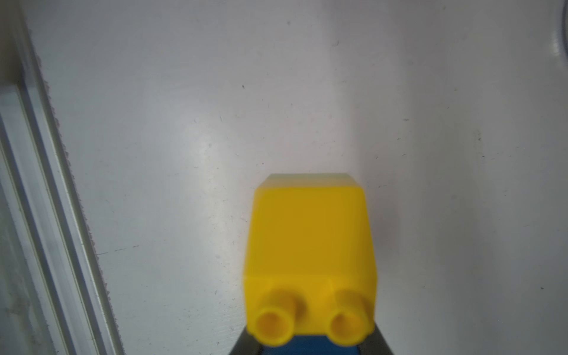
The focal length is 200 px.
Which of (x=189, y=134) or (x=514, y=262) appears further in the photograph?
(x=514, y=262)

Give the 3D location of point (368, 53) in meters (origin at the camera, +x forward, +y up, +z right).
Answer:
(0.187, 0.112, 0.074)

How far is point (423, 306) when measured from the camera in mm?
214

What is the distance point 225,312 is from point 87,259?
0.146 meters

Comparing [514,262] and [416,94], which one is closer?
[416,94]

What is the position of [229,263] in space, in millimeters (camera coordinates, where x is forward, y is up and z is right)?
(202, -78, -61)

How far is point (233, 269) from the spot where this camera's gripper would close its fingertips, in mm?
129

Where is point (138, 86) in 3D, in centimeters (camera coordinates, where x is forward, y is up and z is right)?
(18.4, 8.2, -13.9)

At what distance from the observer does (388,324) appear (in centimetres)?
21.5

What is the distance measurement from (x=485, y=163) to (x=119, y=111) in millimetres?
360

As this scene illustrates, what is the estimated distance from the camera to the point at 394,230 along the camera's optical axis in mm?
205

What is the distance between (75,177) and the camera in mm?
189

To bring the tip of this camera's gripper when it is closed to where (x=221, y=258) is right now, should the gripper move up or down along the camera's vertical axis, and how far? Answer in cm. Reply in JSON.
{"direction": "down", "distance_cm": 2.2}

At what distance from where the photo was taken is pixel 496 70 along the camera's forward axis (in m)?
0.193

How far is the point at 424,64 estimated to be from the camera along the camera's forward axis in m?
0.190

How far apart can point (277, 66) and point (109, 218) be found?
21.2 cm

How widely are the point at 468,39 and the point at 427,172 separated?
0.400 feet

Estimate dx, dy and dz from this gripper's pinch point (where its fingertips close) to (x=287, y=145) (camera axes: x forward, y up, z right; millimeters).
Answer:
(98, 83, -6)

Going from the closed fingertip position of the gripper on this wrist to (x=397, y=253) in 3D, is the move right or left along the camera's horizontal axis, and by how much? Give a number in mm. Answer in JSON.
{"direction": "right", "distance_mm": 107}

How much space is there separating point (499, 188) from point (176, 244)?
33.4cm

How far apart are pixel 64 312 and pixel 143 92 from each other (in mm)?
220

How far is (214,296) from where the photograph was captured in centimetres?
20.4

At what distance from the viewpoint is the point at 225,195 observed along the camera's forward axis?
19.5cm

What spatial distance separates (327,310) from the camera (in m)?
0.055
